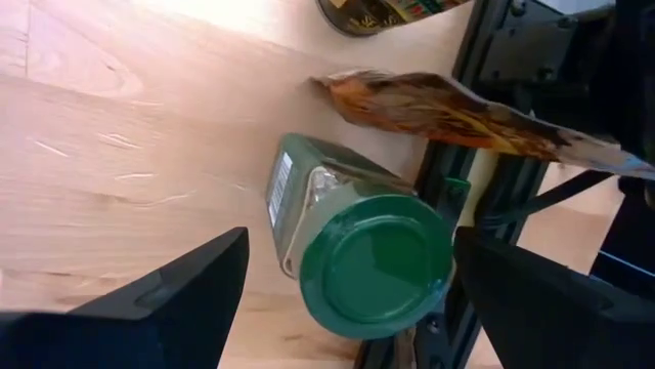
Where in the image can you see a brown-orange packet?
(450, 107)

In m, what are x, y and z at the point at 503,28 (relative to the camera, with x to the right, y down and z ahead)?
(0.089, -0.079, 0.167)

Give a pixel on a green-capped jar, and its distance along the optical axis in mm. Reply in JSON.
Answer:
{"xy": [358, 246], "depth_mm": 87}

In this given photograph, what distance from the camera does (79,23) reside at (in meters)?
0.15

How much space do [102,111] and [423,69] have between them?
0.548ft

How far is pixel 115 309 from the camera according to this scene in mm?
56

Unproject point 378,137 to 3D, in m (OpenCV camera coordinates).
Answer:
(0.029, -0.026, 0.192)

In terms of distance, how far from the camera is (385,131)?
0.627ft

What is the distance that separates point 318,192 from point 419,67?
119 mm

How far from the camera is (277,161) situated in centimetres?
16.9

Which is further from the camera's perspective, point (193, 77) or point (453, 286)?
point (453, 286)

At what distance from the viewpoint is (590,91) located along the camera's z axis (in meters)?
0.14

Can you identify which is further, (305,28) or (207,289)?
(305,28)

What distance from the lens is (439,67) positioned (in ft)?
0.61

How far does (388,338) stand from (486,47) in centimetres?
18.4

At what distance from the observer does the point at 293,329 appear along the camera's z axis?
8.57 inches

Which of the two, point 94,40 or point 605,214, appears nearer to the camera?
point 94,40

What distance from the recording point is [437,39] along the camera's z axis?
182 mm

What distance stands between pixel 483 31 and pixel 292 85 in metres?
0.10
